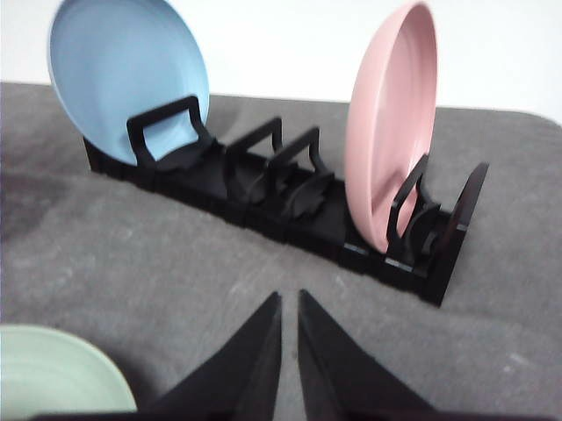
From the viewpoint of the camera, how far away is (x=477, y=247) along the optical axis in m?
0.38

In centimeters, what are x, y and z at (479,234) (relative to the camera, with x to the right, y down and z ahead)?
(19.1, 2.5, 39.9)

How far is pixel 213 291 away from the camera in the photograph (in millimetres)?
316

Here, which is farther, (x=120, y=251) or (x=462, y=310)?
(x=120, y=251)

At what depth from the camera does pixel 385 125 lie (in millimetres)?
358

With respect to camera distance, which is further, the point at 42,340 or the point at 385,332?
the point at 385,332

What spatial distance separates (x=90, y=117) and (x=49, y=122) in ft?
0.73

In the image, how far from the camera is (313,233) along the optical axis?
0.35m

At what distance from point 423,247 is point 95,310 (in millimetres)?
273

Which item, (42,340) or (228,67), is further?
(228,67)

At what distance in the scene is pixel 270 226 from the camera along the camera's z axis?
0.37m

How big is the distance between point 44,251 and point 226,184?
167 millimetres

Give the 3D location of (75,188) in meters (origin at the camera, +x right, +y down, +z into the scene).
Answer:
(-0.229, -0.023, 0.430)

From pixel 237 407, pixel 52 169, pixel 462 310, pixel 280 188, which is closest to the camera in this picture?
pixel 237 407

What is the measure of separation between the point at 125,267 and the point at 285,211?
0.15m

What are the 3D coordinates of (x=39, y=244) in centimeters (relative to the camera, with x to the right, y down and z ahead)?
(-22.0, 3.1, 35.2)

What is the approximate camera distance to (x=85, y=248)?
0.35 meters

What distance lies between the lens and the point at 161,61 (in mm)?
477

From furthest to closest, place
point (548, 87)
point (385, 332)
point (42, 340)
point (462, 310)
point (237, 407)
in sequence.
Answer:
point (548, 87) > point (462, 310) > point (385, 332) > point (42, 340) > point (237, 407)

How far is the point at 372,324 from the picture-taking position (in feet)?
0.98

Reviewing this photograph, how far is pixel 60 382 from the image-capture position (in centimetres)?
23.5

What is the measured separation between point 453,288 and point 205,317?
20.3 cm

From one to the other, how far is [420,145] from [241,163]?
20.5 centimetres
